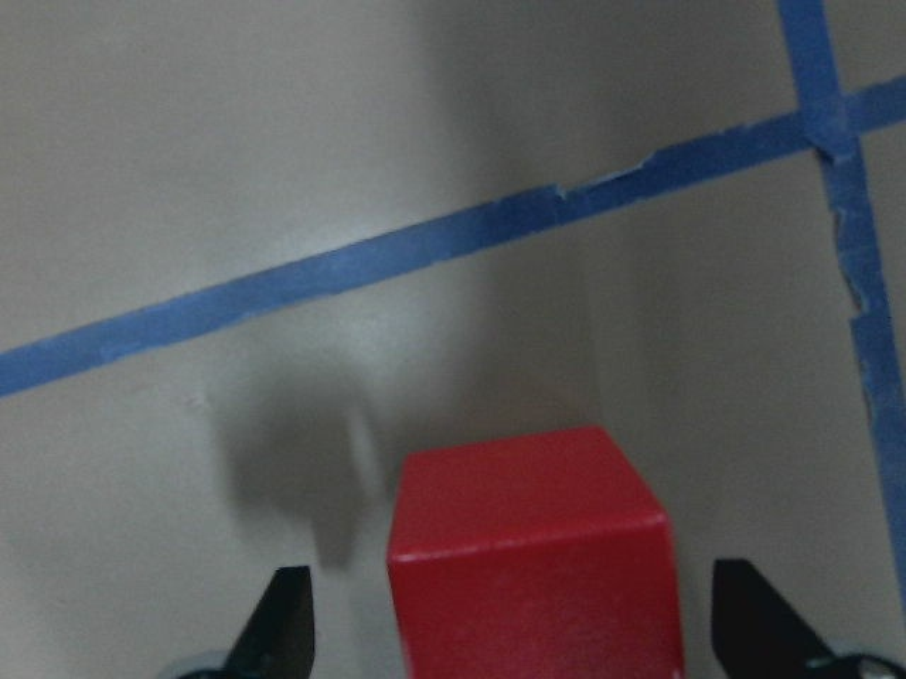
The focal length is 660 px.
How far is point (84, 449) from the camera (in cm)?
15.7
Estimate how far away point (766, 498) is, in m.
0.17
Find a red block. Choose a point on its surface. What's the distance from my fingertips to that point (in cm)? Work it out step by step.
Where the fingertips would meet: at (507, 577), depth ≈ 16.0 cm
Red block: at (530, 555), depth ≈ 11.3 cm
Forward = object depth − fingertip depth = 11.3 − 16.0 = -4.7 cm
Right of the fingertips ≈ 0.0 cm
Down from the fingertips ≈ -2.1 cm
Total distance = √(forward² + right² + down²) = √((-4.7)² + 0.0² + (-2.1)²) = 5.1 cm
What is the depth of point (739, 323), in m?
0.16
